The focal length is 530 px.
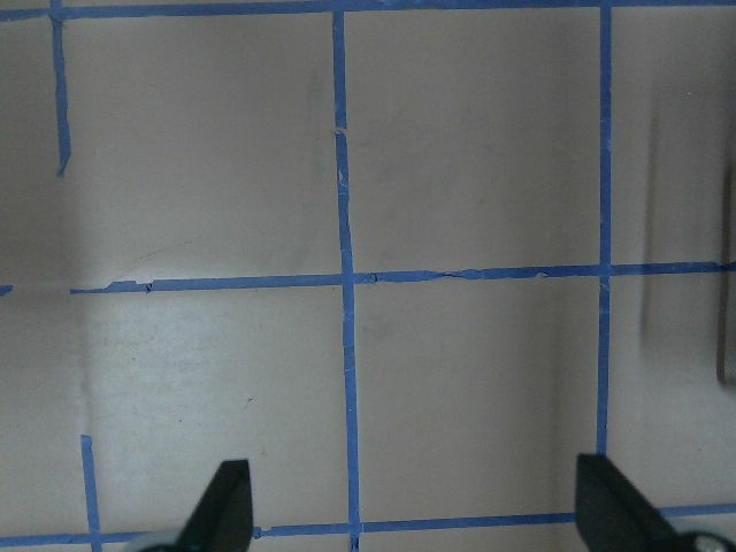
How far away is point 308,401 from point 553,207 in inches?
11.26

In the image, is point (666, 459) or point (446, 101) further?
point (666, 459)

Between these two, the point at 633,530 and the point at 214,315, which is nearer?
the point at 633,530

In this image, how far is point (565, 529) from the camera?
51.6 centimetres

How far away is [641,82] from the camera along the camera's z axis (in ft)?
1.56

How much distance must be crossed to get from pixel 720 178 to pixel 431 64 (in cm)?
28.3

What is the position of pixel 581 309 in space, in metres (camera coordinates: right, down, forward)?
(0.195, 0.031, 0.494)

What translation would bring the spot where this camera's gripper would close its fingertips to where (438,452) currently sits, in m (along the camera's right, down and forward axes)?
(0.053, 0.109, 0.345)

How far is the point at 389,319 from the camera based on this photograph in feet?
1.61

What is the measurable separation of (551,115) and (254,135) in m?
0.26

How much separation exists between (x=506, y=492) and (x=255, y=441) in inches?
9.56

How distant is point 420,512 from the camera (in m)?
0.51

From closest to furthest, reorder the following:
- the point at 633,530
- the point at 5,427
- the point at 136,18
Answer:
the point at 633,530 < the point at 136,18 < the point at 5,427

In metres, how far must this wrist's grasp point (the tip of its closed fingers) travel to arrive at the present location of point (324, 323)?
0.33

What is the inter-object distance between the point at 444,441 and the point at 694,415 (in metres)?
0.24

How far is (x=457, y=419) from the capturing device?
0.50 meters

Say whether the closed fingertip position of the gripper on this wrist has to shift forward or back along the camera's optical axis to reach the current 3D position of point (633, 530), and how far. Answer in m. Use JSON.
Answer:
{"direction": "back", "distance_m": 0.047}

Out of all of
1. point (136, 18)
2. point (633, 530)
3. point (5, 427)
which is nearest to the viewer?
point (633, 530)

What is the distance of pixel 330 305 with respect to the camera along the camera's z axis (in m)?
0.49

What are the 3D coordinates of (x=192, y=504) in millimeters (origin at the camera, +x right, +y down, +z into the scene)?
(-168, 215, 504)

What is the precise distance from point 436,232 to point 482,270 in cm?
5.5

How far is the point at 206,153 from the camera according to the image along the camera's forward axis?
47.1cm

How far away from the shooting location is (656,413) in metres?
0.51

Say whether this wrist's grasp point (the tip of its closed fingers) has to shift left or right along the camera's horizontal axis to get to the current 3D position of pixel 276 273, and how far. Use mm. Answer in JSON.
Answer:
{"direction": "left", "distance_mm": 97}

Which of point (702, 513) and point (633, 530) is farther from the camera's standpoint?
point (702, 513)

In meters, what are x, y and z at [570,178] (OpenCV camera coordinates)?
(0.181, -0.088, 0.482)

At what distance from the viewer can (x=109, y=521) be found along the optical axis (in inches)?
19.82
